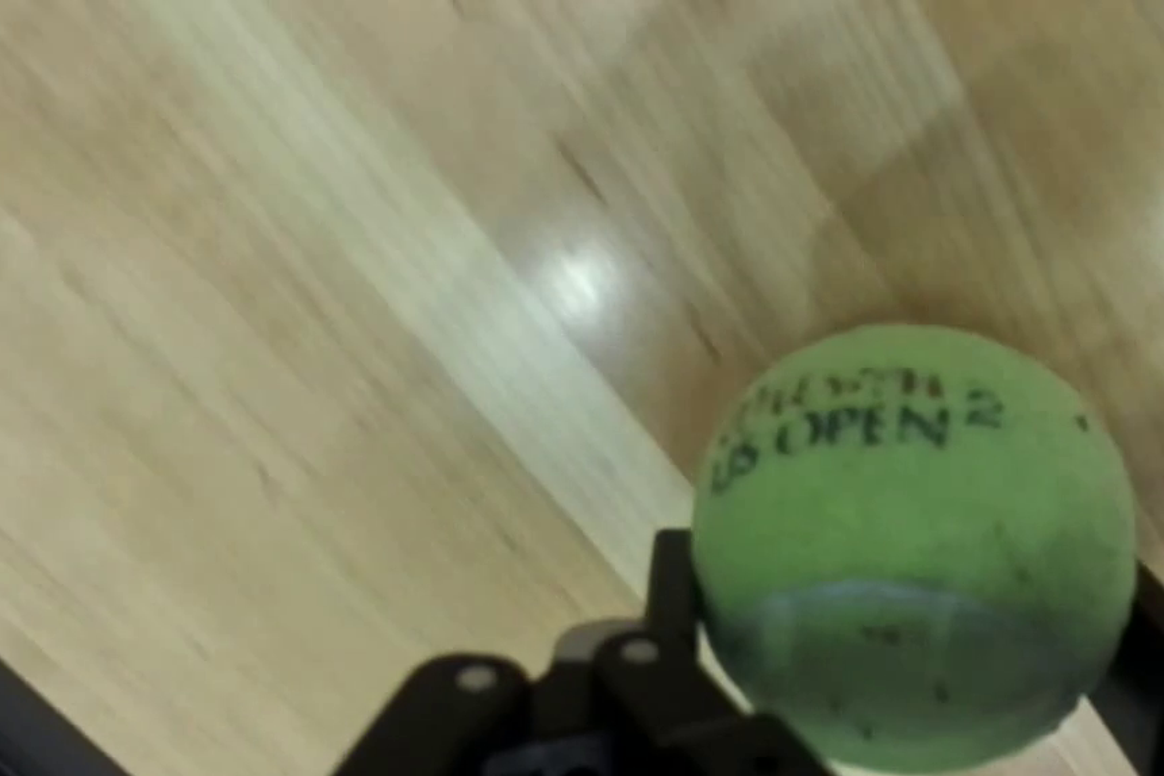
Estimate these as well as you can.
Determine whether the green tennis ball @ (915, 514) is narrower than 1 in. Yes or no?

no

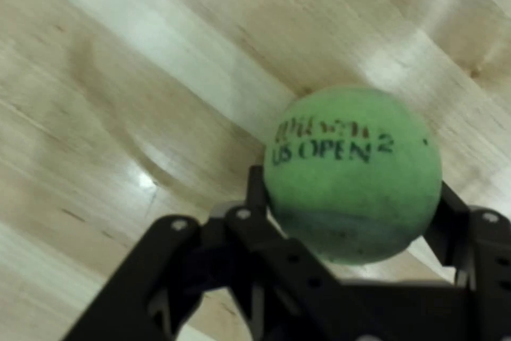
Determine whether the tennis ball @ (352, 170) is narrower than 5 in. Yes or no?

yes

